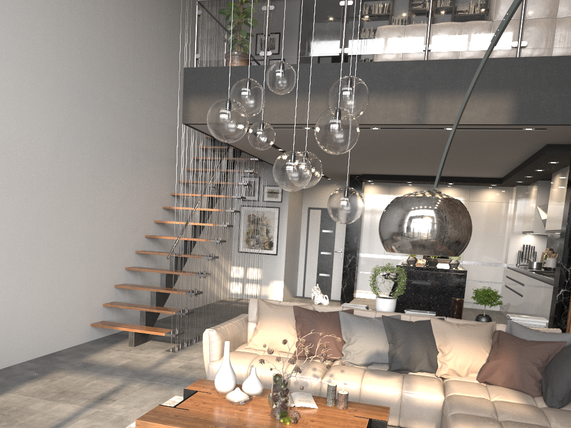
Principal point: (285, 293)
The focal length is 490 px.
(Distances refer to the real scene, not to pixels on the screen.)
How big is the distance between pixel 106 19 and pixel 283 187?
14.8ft

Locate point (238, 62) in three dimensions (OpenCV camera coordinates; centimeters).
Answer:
(-53, -263, 556)

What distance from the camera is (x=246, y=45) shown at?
17.3 ft

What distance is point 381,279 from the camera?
32.0ft

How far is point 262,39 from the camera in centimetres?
521

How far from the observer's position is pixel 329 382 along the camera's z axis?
11.1ft

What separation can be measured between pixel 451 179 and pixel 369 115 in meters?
4.40

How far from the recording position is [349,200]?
3069 mm

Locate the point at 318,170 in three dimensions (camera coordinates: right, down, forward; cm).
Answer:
(21, -80, 316)

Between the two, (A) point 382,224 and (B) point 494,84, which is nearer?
(A) point 382,224

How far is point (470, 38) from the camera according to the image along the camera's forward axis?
467 cm

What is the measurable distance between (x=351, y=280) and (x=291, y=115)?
16.0 feet

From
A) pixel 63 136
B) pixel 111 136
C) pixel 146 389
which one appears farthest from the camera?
pixel 111 136

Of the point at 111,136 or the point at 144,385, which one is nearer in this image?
the point at 144,385

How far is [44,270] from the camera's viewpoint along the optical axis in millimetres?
5285

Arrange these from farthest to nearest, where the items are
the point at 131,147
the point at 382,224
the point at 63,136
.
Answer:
the point at 131,147 → the point at 63,136 → the point at 382,224

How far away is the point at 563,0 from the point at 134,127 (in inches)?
200

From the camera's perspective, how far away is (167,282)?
6.61m

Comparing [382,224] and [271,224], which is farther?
[271,224]

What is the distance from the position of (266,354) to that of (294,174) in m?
2.16

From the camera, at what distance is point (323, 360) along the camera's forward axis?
10.3ft

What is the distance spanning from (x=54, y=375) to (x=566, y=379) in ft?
14.6

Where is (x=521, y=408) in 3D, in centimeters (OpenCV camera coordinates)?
(166, 81, 344)
